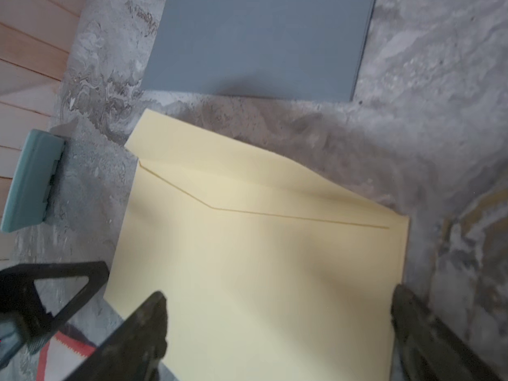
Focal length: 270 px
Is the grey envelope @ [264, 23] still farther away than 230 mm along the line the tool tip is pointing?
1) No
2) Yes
1

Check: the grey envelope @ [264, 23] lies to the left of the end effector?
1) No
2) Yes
2

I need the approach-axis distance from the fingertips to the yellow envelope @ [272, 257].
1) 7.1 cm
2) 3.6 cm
2

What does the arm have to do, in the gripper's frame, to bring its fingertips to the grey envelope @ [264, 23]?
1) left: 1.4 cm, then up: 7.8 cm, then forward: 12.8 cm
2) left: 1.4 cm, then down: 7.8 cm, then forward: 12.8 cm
1

